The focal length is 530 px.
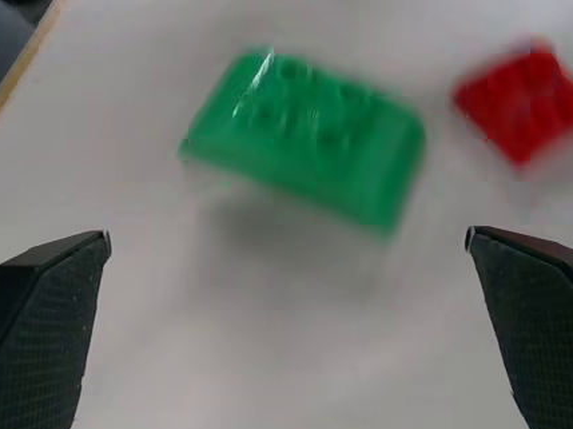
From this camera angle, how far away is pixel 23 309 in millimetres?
66

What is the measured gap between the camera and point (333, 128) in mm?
148

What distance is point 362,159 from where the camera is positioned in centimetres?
14.6

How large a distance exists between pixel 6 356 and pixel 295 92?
110 mm

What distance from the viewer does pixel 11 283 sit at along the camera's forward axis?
70 mm

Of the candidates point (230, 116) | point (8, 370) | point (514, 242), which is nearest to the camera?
point (8, 370)

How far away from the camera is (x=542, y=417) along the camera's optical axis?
0.263 ft

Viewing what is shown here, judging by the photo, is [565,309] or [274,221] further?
[274,221]

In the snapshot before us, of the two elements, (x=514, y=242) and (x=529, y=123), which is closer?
(x=514, y=242)

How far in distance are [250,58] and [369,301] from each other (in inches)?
3.18

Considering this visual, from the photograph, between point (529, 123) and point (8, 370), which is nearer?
point (8, 370)

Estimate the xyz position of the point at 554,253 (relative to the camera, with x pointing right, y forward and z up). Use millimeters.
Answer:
(41, 81, -6)

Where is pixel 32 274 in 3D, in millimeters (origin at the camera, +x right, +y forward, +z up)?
(-35, 71, -8)

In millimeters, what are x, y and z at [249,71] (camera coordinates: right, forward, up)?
(-11, 156, 43)

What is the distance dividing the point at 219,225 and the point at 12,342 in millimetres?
99

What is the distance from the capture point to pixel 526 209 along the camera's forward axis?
161 millimetres

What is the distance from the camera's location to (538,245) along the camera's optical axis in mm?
86

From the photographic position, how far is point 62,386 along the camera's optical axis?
0.258 ft

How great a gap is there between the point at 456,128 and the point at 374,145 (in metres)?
0.045

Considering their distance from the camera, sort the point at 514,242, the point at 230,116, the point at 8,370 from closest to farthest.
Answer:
the point at 8,370 → the point at 514,242 → the point at 230,116

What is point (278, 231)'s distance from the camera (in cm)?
16.1

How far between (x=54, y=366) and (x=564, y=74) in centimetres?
16.6
